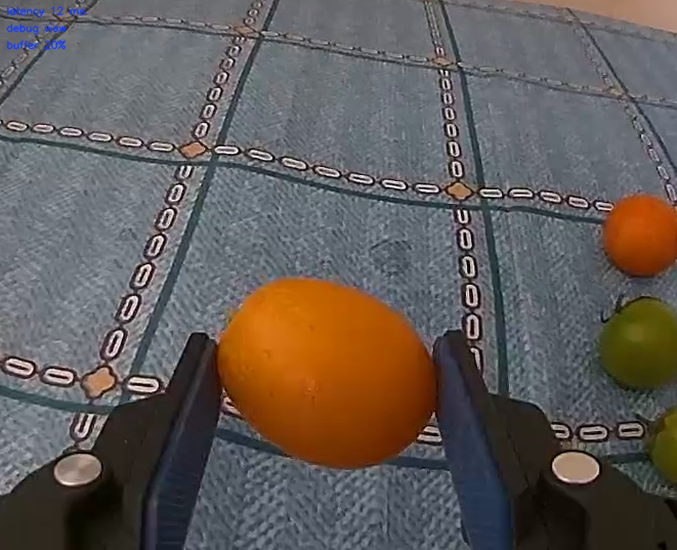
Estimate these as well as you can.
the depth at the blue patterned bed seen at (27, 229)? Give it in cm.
around 23.9 centimetres
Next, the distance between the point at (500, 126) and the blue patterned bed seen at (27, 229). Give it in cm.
around 25.0 centimetres
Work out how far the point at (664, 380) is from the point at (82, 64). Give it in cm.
around 33.5 centimetres
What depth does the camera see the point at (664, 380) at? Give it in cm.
around 21.6 centimetres
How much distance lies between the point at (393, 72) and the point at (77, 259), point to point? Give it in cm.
around 22.1 centimetres
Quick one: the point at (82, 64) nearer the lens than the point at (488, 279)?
no
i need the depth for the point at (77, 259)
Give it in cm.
around 23.4 centimetres
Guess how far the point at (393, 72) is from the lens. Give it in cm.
around 36.3 centimetres
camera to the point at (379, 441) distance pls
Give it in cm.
around 11.7 centimetres
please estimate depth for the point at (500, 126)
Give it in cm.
around 33.7 centimetres
